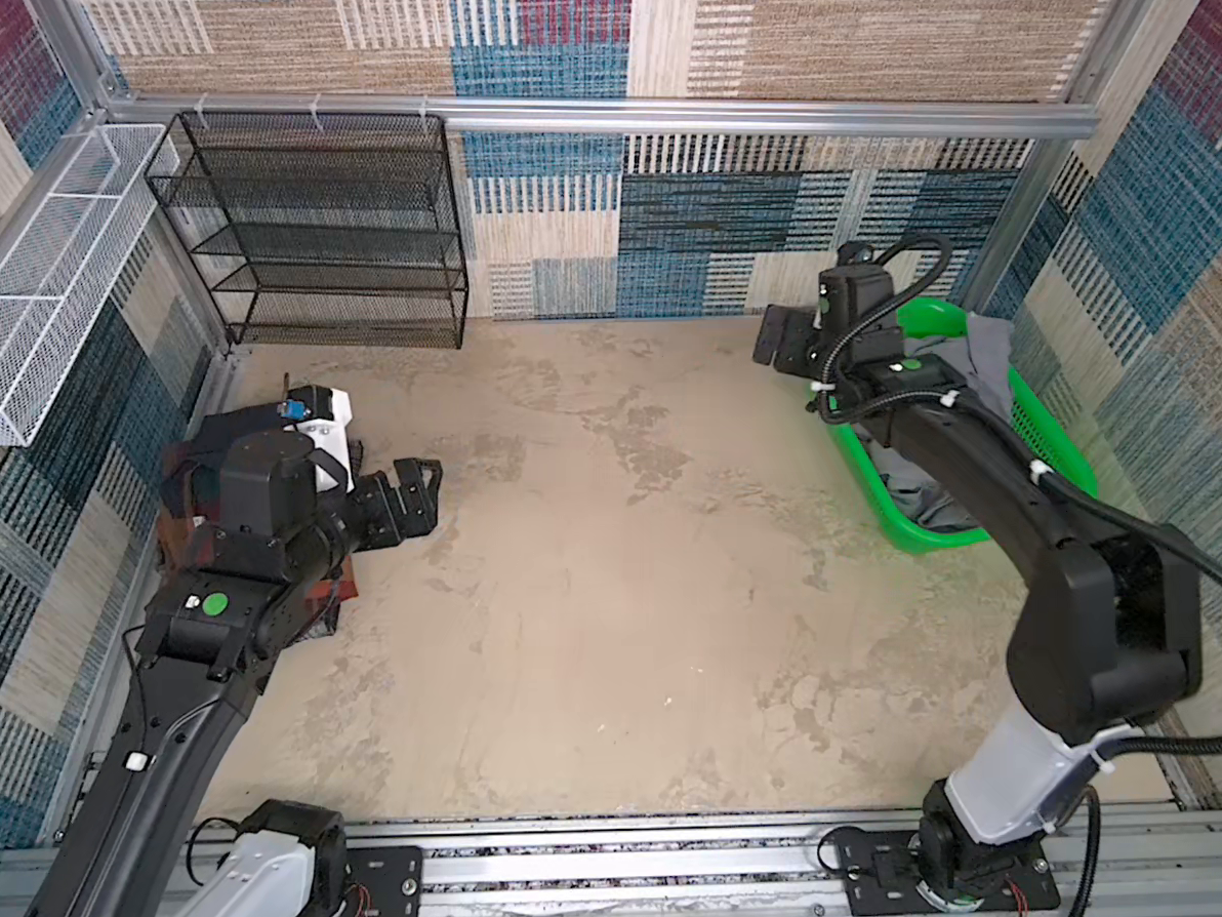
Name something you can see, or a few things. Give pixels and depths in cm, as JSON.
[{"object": "black wire shelf rack", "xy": [371, 252], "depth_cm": 116.8}]
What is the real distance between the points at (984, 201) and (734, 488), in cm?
55.3
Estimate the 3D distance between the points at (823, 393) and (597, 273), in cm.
58.0
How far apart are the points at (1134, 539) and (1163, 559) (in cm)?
2.0
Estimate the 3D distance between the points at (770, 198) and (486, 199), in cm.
40.6
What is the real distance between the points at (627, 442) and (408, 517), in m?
0.486
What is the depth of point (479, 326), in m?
1.244
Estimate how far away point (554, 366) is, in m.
1.185
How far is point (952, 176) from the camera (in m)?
1.087
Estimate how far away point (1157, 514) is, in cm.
88.3
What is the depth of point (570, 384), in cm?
116.3
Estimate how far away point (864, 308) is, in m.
0.687
